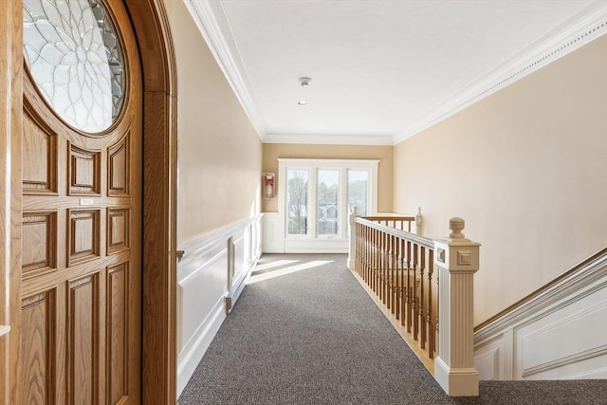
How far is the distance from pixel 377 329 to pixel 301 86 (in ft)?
9.53

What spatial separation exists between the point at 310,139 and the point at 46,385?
635 cm

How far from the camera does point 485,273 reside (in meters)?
3.79

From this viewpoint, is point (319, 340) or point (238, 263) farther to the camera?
point (238, 263)

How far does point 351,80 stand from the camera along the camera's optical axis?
150 inches

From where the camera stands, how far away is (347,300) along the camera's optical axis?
12.0 ft

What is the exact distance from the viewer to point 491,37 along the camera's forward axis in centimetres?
279

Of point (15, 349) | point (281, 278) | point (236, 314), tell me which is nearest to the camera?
point (15, 349)

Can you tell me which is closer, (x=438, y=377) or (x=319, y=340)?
(x=438, y=377)

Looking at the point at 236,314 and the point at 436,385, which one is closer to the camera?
the point at 436,385

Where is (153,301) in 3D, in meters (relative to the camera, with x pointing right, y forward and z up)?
(-0.76, 1.63, -0.50)

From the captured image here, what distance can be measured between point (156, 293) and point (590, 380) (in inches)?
105

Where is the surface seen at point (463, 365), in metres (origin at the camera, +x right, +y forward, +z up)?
(0.93, 1.88, -0.95)

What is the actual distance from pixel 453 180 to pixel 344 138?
293 cm

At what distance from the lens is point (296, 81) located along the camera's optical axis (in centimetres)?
385

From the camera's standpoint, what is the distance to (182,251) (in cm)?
180

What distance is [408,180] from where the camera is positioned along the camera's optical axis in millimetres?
6359

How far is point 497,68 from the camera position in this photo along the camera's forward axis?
3.43 meters

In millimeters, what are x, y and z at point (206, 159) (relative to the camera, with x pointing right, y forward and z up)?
(-740, 2463, 325)

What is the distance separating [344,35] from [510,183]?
2292 mm

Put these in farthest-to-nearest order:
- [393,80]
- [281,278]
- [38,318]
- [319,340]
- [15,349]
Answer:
[281,278]
[393,80]
[319,340]
[38,318]
[15,349]

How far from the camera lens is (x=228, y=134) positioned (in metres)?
3.30

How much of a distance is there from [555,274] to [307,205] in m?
4.78
